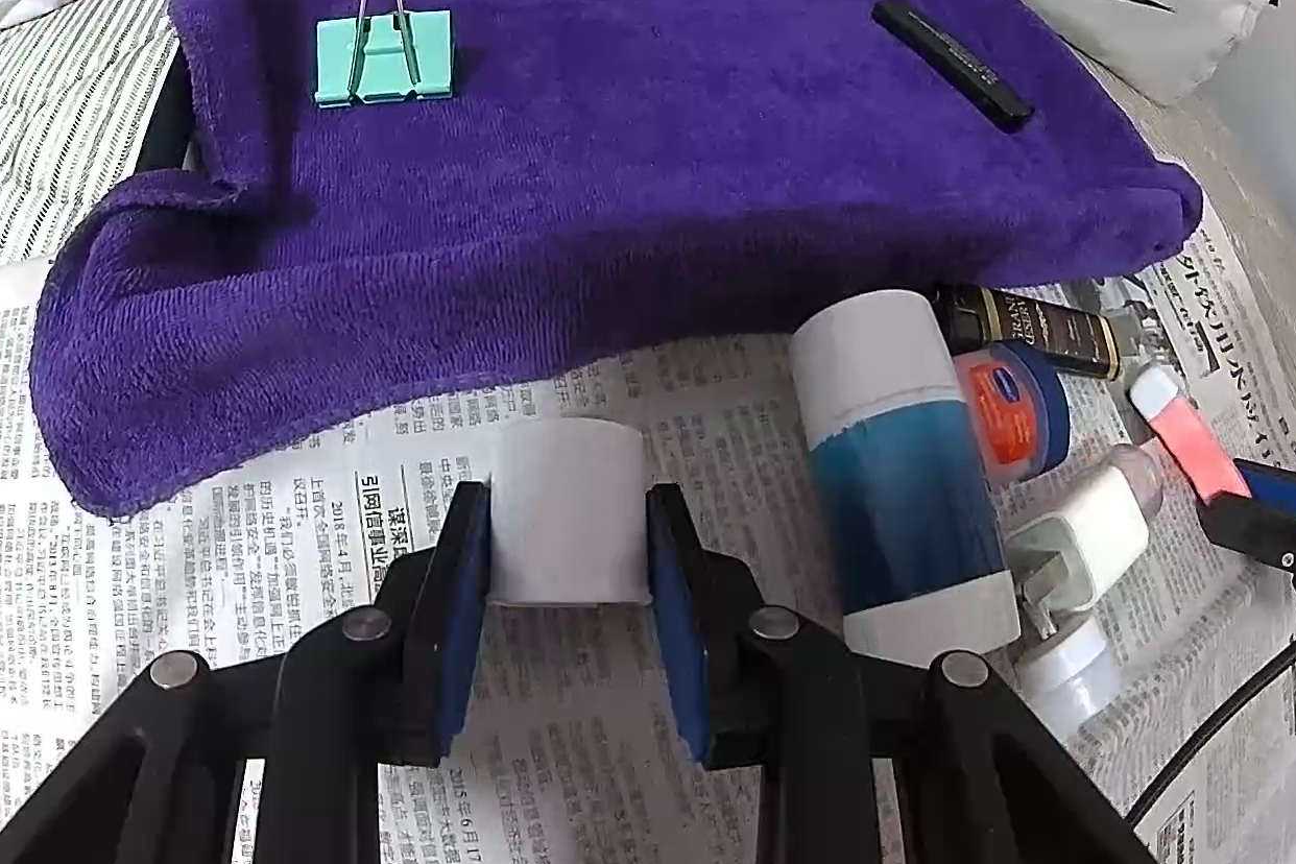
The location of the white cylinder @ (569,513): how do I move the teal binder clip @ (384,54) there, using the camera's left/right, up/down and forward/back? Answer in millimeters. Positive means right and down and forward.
[54, 114, -67]

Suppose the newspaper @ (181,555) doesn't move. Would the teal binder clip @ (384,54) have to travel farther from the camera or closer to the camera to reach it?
closer

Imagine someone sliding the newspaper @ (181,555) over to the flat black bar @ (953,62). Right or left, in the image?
right

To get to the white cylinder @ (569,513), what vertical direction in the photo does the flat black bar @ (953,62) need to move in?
down

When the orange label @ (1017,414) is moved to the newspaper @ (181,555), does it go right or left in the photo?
left

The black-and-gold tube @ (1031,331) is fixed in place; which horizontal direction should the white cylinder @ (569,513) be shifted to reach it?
right

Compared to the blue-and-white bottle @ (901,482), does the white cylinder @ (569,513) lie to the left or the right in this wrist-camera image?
left

